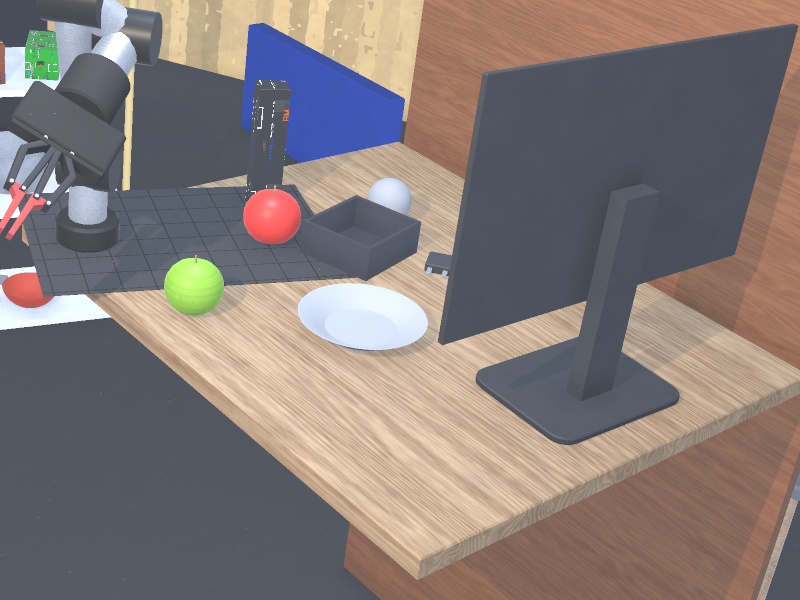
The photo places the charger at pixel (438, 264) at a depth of 1.9 meters.
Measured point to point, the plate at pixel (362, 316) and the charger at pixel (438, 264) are 0.2 meters apart.
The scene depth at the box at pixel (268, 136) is 2.0 meters.
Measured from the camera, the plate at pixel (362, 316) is 1.8 meters away.
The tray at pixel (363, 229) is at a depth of 2.0 meters.
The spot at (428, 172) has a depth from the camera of 2.2 meters.
